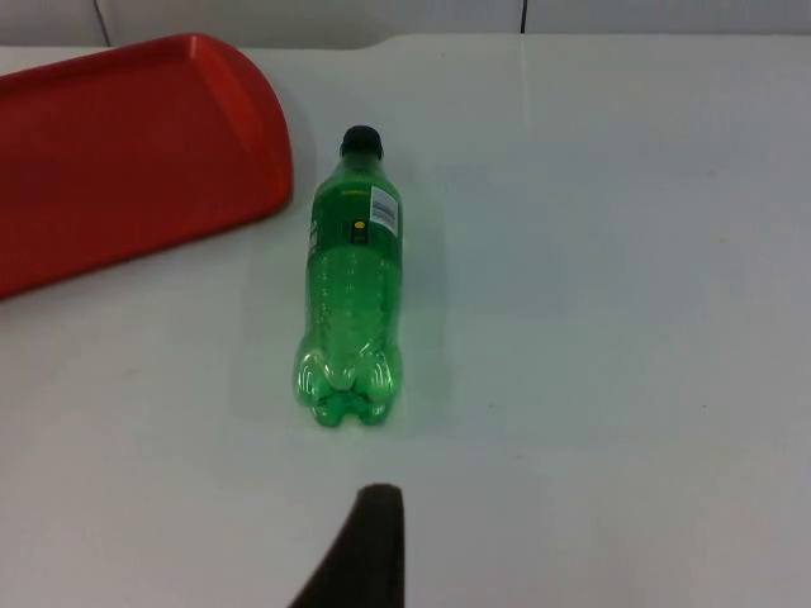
Find the distance between the bottle and the camera. Give it in cm.
=> Around 42.6 centimeters.
How far off is the red tray from whoever took this picture in cm?
=> The camera is 62.0 centimeters from the red tray.
Ignore everything else; how wide is the bottle in cm?
=> It's about 5.8 centimeters across.
